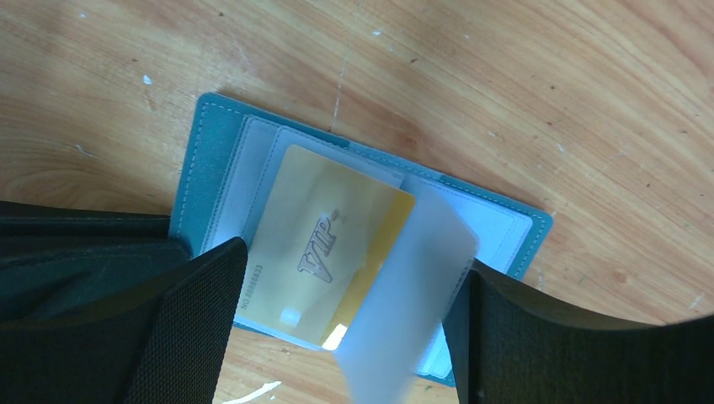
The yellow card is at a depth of 14.2 cm.
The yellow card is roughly 5.2 cm across.
